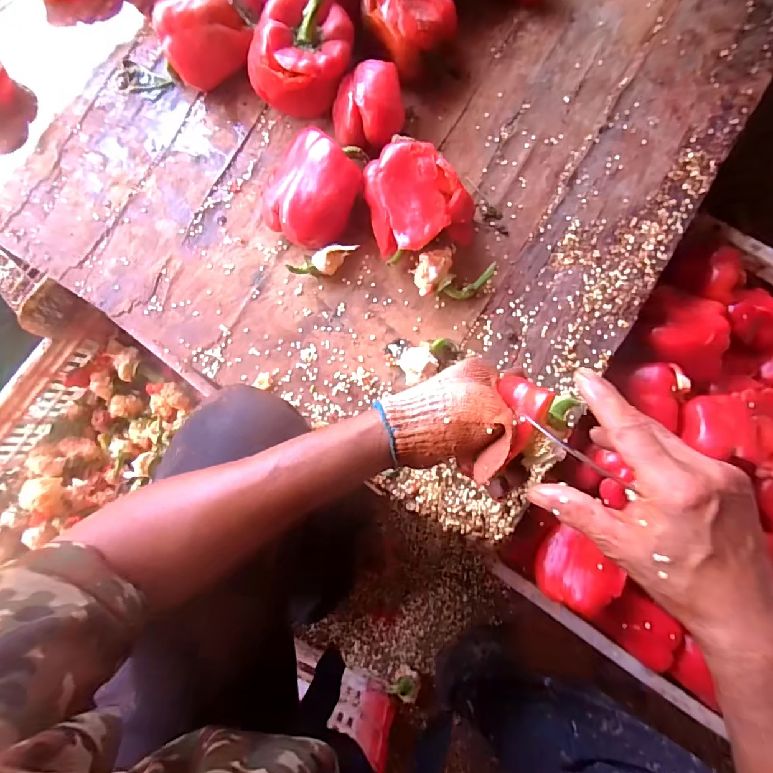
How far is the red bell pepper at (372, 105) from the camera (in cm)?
48.7
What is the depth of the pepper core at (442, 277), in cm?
47.5
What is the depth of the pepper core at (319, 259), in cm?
49.2
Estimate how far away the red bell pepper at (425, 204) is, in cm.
46.9
